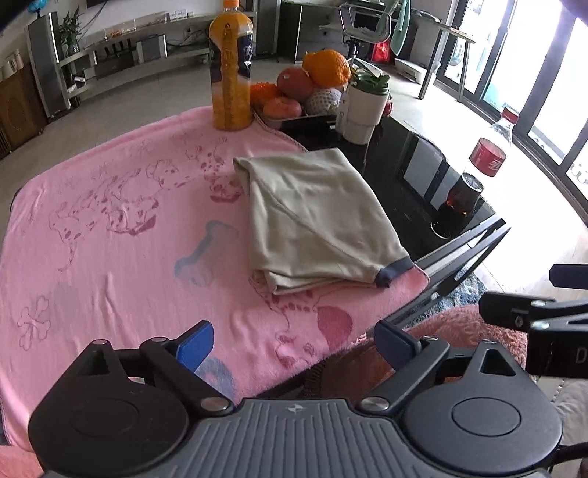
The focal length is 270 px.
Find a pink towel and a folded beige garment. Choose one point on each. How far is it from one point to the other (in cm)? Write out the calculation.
Pink towel: pixel (110, 239), depth ≈ 36.1 cm
Folded beige garment: pixel (316, 221), depth ≈ 38.7 cm
Offset across the image ≈ 32.3 cm
Depth offset = 38.7 - 36.1 = 2.6 cm
Distance = √(offset across the image² + depth offset²) = √(32.3² + 2.6²) = 32.4 cm
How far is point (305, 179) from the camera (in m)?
0.427
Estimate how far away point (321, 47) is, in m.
1.837
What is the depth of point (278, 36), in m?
1.808
